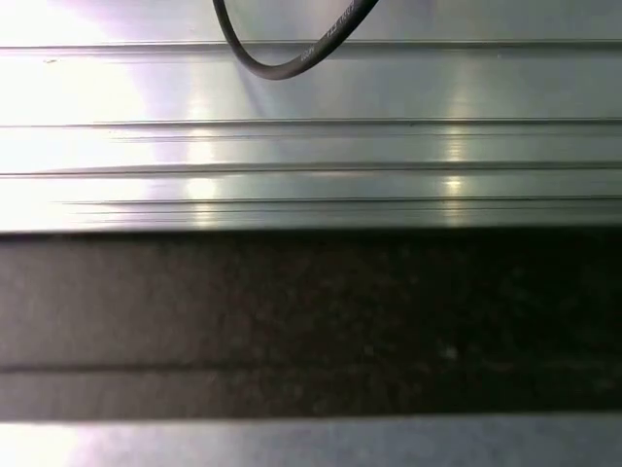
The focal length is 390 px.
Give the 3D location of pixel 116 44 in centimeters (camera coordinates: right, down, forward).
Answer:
(-9.8, -10.0, 19.3)

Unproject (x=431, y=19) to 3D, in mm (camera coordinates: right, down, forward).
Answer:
(61, -110, 190)

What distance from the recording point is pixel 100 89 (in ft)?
0.66

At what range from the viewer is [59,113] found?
20.4cm

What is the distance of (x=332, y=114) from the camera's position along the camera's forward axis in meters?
0.20

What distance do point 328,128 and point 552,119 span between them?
120 millimetres

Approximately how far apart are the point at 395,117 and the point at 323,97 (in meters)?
0.04

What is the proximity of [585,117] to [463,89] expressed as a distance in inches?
2.73

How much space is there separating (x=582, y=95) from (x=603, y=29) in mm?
31

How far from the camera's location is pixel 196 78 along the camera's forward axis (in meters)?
0.20

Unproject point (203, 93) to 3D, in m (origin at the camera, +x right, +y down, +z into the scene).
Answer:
(-0.055, -0.077, 0.201)

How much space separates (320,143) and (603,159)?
156 millimetres

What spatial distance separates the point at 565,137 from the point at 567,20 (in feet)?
0.19

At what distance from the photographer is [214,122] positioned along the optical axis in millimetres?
205

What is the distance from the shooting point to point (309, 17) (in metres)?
0.19

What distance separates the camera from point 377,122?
8.02 inches

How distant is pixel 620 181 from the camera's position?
0.21 metres

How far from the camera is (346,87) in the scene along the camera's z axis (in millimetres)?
199
